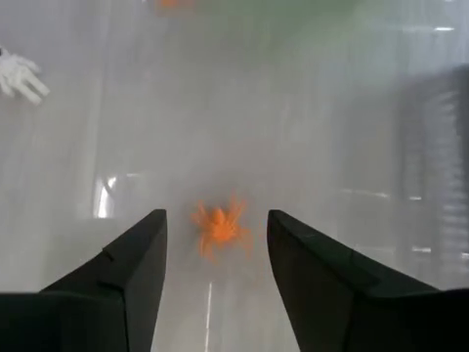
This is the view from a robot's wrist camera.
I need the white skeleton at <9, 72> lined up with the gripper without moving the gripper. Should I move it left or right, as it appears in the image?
right
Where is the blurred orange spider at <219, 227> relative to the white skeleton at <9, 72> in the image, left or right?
right
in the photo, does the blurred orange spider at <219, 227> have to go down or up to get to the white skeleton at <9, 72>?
up
